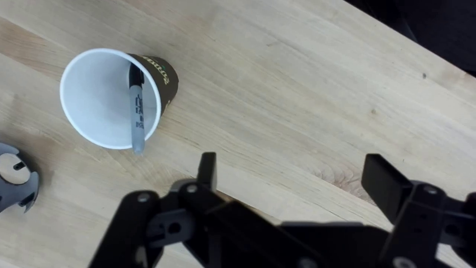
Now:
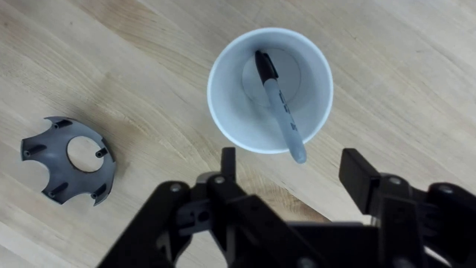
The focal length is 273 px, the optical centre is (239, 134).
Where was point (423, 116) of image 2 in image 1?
[286, 99]
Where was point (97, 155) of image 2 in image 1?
[15, 168]
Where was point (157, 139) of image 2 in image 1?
[71, 147]
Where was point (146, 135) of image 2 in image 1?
[61, 145]
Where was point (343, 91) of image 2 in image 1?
[216, 86]
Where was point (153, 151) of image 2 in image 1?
[71, 158]
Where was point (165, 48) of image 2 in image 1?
[59, 67]
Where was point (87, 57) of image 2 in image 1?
out of view
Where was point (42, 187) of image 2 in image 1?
out of view
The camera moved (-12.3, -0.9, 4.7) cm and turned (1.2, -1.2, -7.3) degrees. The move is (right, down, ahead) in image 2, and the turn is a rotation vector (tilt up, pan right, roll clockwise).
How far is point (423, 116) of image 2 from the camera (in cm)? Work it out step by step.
Match in image 1: (286, 99)
Lens distortion: small
With the camera's turn undone = (286, 99) rotated by (-1.2, 1.2, 7.3) degrees = (295, 111)
Disparity in x = 295 − 423 = -128 px
Pixels from centre = 295 − 239 = 56 px
Depth = (focal length × move right − pixels from centre × move ahead) / disparity = (273 × (-12.3) − 56 × 4.7) / (-128) = (-3357.9 − 263.2) / (-128) = -3621.1 / (-128) = 28.3 cm
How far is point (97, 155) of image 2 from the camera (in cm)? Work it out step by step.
Match in image 1: (15, 168)
Lens distortion: small
With the camera's turn undone = (15, 168) rotated by (-1.2, 1.2, 7.3) degrees = (21, 145)
Disparity in x = 21 − 97 = -76 px
Pixels from centre = 21 − 239 = -218 px
Depth = (focal length × move right − pixels from centre × move ahead) / disparity = (273 × (-12.3) − (-218) × 4.7) / (-76) = (-3357.9 − (-1024.6)) / (-76) = -2333.3 / (-76) = 30.7 cm
